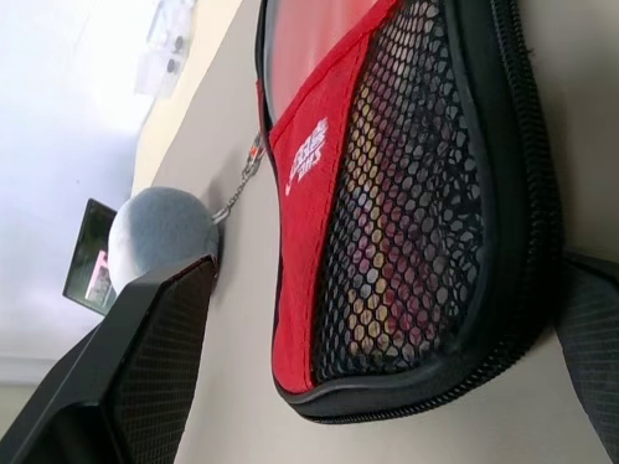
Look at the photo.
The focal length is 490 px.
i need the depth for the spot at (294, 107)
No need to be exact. 197 mm
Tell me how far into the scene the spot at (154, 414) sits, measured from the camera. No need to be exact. 72 mm
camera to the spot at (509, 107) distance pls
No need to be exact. 95 mm
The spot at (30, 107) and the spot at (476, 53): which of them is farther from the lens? the spot at (30, 107)
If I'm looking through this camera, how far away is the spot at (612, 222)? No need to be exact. 94 mm
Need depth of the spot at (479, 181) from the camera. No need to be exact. 91 mm
